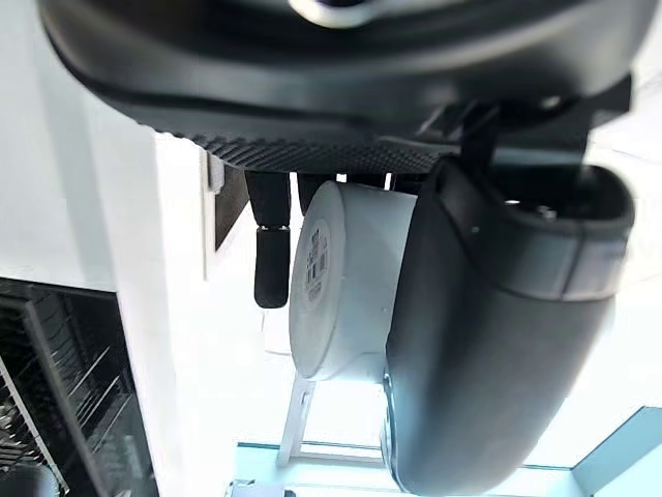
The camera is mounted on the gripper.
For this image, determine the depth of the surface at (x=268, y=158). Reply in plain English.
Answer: The depth at the surface at (x=268, y=158) is 9 centimeters.
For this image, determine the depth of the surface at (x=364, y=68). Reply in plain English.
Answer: The depth at the surface at (x=364, y=68) is 4 centimeters.
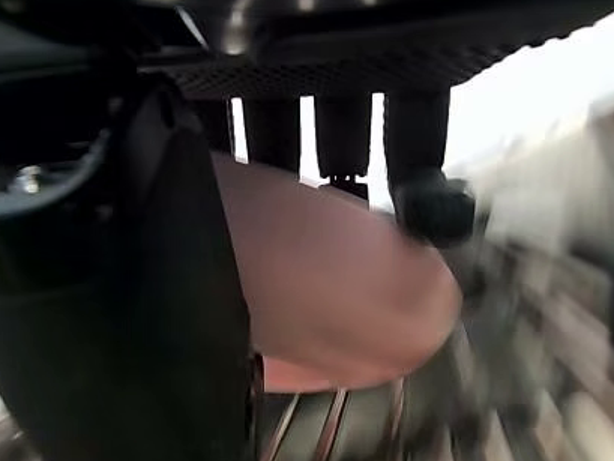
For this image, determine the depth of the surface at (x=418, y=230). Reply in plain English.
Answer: The depth at the surface at (x=418, y=230) is 10 centimeters.
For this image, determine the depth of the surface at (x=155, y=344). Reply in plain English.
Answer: The depth at the surface at (x=155, y=344) is 6 centimeters.
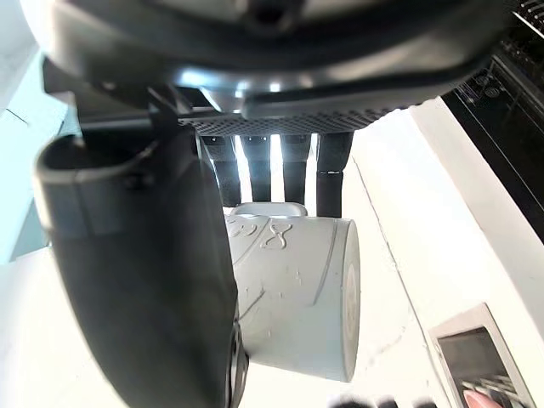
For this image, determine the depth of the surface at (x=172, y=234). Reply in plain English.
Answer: The depth at the surface at (x=172, y=234) is 5 centimeters.
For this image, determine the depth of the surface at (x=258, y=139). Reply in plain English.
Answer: The depth at the surface at (x=258, y=139) is 12 centimeters.
